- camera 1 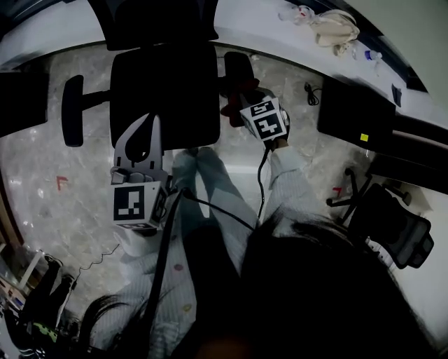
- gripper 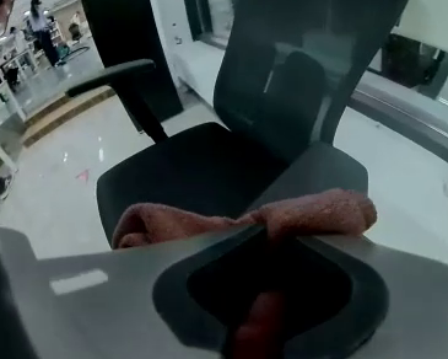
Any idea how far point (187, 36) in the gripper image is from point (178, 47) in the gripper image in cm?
14.2

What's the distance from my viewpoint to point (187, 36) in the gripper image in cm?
152.1

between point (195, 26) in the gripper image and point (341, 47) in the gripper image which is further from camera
point (195, 26) in the gripper image

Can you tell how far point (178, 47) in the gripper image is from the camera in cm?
155.1

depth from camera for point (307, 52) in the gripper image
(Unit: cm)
34.0

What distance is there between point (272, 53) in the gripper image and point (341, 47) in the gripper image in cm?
20.1

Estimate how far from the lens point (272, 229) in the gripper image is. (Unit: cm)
10.3

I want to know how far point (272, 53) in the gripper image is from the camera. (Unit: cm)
41.7

